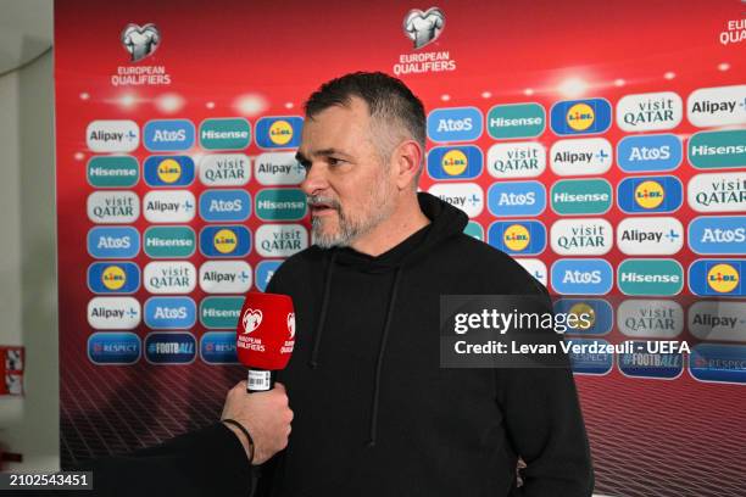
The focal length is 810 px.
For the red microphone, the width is 7 centimeters.
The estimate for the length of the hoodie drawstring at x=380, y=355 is 26 centimeters.
